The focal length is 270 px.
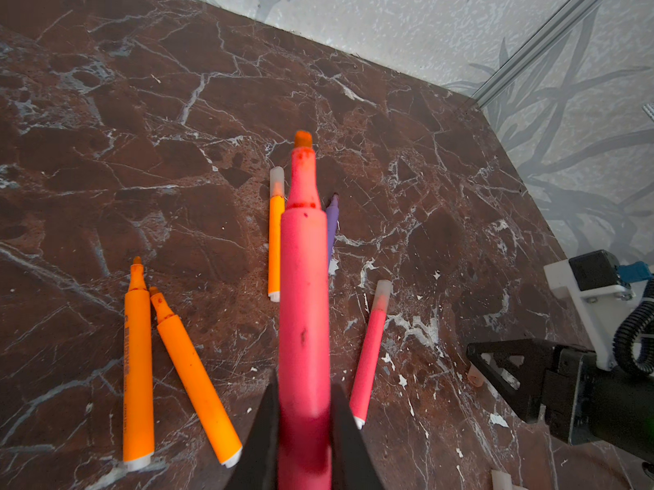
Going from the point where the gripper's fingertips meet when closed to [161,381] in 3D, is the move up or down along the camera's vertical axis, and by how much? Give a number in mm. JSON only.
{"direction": "down", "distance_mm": 35}

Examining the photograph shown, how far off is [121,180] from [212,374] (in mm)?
164

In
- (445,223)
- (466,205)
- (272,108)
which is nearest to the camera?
(272,108)

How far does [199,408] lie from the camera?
173mm

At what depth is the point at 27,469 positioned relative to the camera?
0.440ft

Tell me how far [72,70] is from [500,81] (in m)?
0.84

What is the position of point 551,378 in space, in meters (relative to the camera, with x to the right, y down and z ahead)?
(0.181, 0.102, 0.239)

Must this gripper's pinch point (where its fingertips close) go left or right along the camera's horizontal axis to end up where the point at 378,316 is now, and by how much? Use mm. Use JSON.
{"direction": "right", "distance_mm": 58}

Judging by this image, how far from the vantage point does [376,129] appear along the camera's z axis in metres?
0.44

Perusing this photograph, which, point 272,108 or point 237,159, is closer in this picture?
point 237,159

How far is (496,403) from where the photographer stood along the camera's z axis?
32.4cm

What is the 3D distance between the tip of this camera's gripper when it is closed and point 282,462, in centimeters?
3.3

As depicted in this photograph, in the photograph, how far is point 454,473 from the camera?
0.26 meters

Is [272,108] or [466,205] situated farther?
[466,205]

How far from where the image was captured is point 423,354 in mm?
301

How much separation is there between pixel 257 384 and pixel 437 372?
0.638ft

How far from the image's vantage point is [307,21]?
0.47 meters

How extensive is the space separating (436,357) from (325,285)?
0.911 ft

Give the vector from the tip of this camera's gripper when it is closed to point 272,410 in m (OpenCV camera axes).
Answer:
(-0.006, -0.012, -0.027)

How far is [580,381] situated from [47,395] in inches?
14.38

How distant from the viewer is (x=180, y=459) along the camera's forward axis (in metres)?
0.17

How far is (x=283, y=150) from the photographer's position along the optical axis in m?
0.32

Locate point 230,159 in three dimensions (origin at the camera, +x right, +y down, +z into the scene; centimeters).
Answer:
(-10.1, -8.3, 27.7)

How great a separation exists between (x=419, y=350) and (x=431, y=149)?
33.6 cm

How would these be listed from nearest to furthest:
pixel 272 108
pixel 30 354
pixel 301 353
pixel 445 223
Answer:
pixel 301 353, pixel 30 354, pixel 272 108, pixel 445 223

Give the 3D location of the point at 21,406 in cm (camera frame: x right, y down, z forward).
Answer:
(-17.1, 8.4, 14.1)
